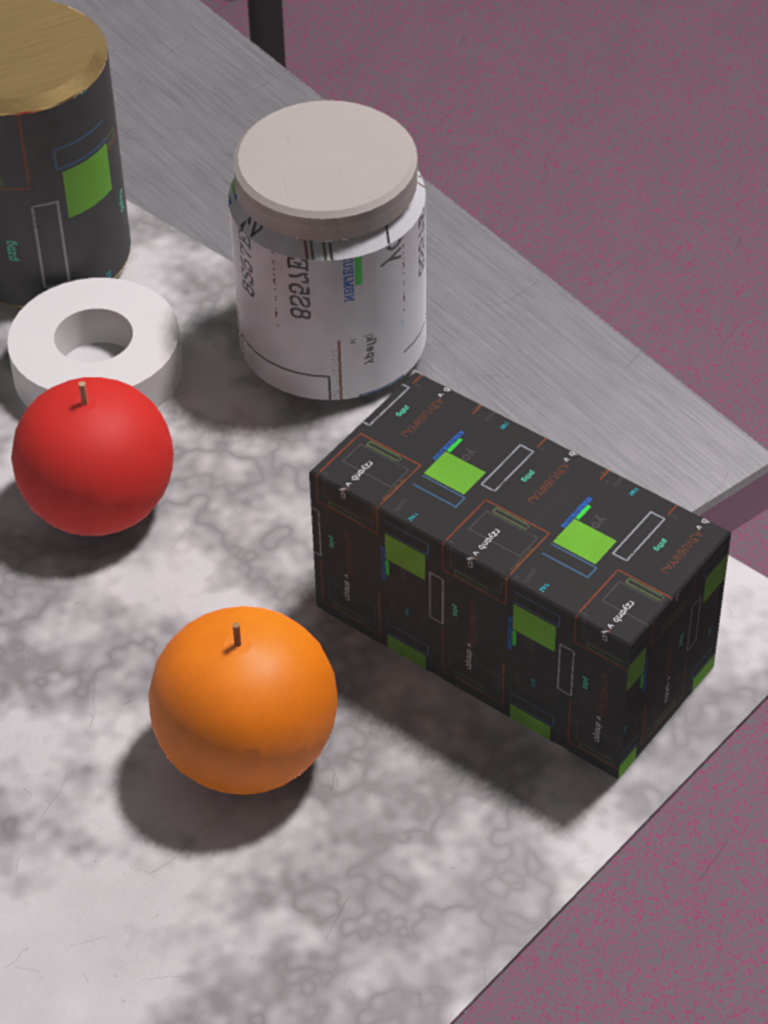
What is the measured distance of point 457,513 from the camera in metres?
0.84

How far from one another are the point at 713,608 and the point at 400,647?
11.6 centimetres

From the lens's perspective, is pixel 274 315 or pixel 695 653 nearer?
pixel 695 653

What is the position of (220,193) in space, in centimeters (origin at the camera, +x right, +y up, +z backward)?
(-7.2, 14.0, -108.1)

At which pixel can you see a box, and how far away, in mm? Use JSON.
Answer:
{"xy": [518, 571], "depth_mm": 825}

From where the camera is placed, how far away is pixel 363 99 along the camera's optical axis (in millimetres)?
2284

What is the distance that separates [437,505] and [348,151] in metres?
0.17

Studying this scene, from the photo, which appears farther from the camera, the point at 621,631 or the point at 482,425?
the point at 482,425

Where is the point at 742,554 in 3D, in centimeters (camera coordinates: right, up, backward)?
(27.7, -3.3, -189.2)

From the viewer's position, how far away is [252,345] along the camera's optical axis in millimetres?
980

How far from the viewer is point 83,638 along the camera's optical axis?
0.91m

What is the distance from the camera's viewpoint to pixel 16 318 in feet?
3.27

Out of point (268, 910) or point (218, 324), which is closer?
point (268, 910)

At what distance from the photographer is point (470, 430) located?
34.27 inches

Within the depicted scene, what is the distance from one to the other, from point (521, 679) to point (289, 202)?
203mm

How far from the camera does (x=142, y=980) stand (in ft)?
2.64

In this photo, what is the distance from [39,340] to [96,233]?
5.4cm

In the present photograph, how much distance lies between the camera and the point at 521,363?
1.00 metres
